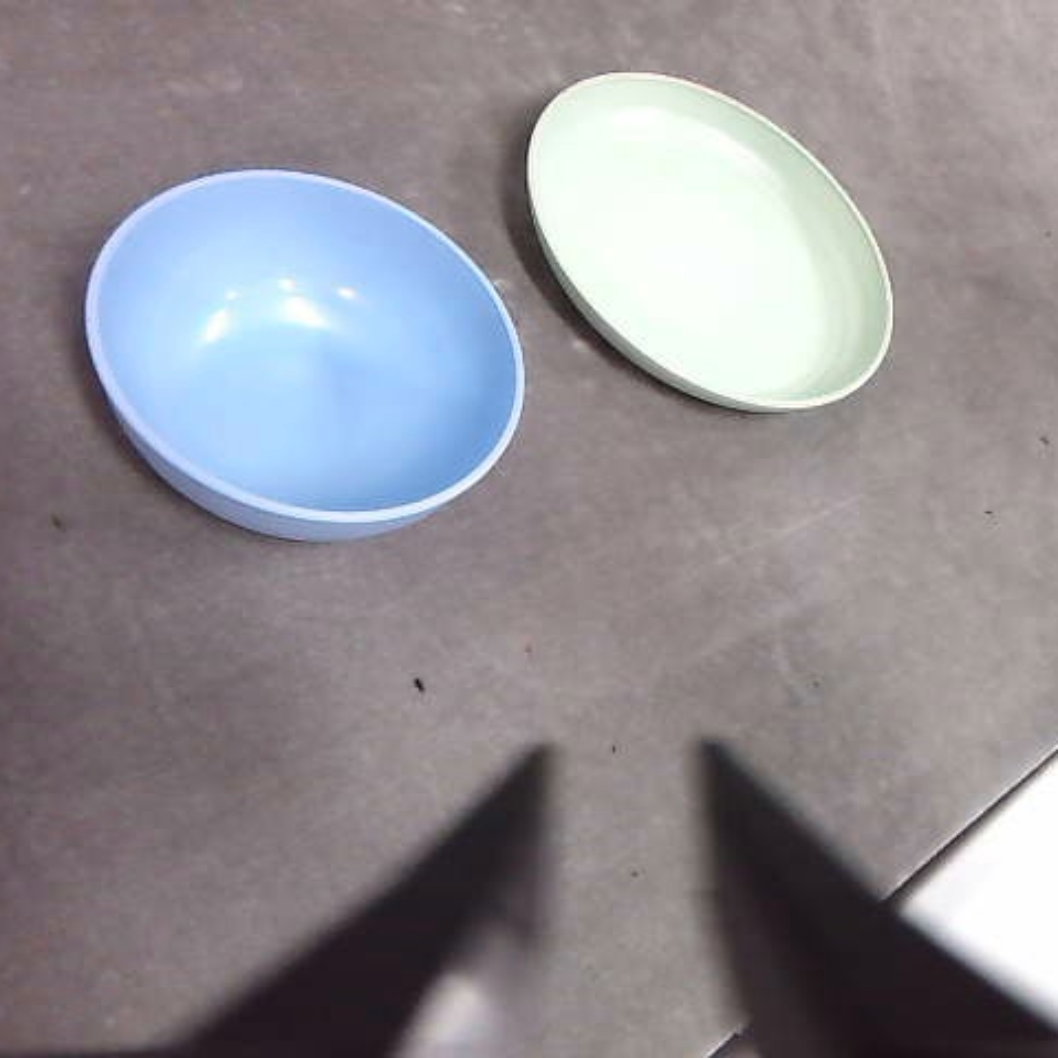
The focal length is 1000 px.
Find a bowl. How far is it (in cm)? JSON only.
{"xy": [307, 355], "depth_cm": 37.0}
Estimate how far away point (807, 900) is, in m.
0.084
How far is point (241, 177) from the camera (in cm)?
33.7
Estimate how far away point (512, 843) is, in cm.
9.6
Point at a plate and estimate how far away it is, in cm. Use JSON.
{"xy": [706, 241], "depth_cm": 51.1}
